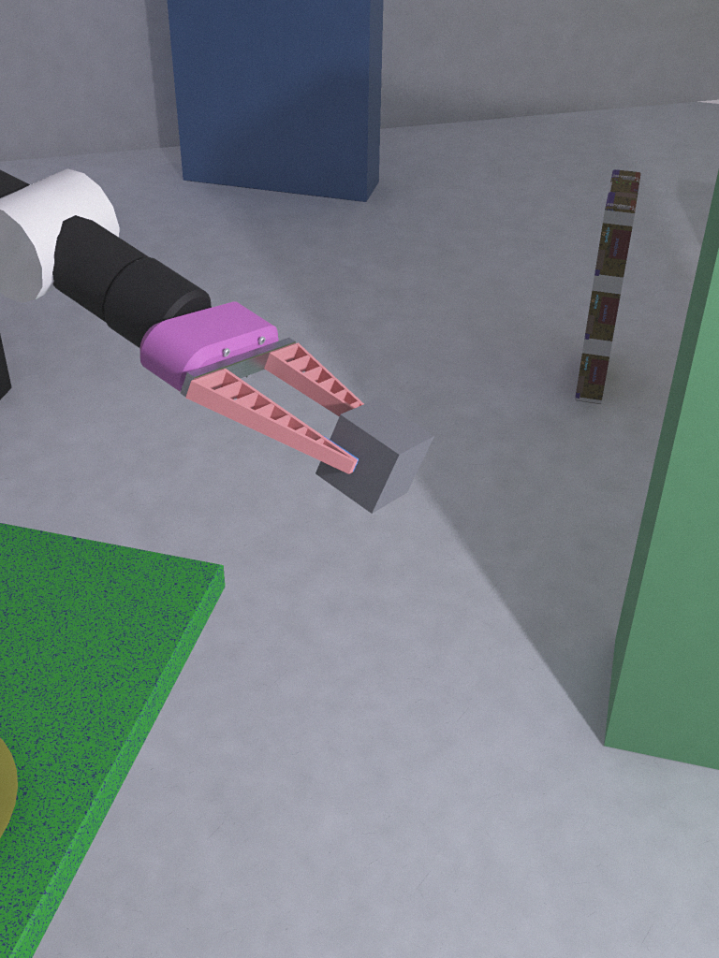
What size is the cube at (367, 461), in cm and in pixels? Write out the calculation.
True size ≈ 5.3 cm
Opposite edges: (345, 495), (399, 414)
Apparent size = √((399 - 345)² + (495 - 414)²) = 97 px
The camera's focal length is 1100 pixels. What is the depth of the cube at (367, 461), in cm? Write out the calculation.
Depth = focal length × true size / apparent size = 1100 × 5.3 / 97 = 60.1 cm
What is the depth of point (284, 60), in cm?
354.5
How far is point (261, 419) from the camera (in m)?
0.57
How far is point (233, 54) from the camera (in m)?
3.58
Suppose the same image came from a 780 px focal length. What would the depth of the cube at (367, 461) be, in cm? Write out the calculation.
Depth = focal length × true size / apparent size = 780 × 5.3 / 97 = 42.6 cm
